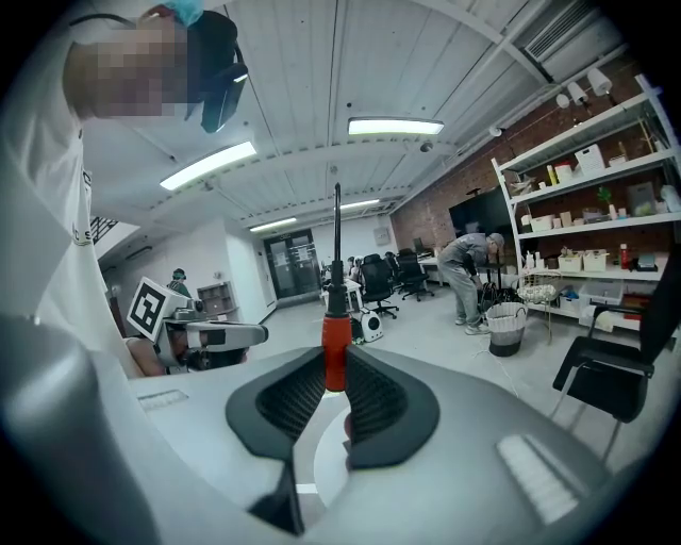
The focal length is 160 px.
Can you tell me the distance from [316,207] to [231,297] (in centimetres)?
304.4

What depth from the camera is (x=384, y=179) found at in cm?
351.1

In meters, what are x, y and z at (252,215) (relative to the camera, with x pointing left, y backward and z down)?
(2.243, -3.936, -1.373)

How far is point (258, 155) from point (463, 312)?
3564mm

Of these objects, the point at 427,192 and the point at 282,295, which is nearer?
the point at 427,192

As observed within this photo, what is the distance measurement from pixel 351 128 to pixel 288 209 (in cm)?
301.6

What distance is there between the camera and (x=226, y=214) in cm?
332.7

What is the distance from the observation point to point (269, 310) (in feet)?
15.129

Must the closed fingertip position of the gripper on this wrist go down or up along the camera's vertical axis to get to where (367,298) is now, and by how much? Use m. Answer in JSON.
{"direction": "down", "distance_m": 0.502}

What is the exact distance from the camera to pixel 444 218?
10.238ft

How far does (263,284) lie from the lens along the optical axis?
4.610 meters

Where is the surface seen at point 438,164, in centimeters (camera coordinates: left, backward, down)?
(-227.7, -283.4, -225.8)

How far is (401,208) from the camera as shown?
4.693 metres

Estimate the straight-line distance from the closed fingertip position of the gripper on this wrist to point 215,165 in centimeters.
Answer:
215.4

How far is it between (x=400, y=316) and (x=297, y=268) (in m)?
3.380

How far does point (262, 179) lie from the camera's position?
2549mm

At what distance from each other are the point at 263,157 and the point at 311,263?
3372 millimetres

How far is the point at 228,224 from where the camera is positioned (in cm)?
341.0

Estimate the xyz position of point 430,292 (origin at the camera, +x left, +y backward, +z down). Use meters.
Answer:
(-2.044, -3.156, 0.558)

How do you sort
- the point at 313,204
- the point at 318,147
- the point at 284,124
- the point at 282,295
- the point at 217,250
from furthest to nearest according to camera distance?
1. the point at 282,295
2. the point at 313,204
3. the point at 217,250
4. the point at 318,147
5. the point at 284,124

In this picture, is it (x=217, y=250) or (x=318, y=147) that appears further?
(x=217, y=250)

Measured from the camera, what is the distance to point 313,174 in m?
2.814

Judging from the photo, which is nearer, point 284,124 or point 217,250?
point 284,124

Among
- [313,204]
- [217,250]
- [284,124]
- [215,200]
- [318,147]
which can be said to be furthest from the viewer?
[313,204]

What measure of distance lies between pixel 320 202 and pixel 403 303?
3220 millimetres

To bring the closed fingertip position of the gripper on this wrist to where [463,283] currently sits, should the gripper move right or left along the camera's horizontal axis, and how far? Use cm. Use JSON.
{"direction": "right", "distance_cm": 146.1}

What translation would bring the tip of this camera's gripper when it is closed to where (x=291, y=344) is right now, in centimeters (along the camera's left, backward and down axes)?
(75.3, -239.3, 126.4)
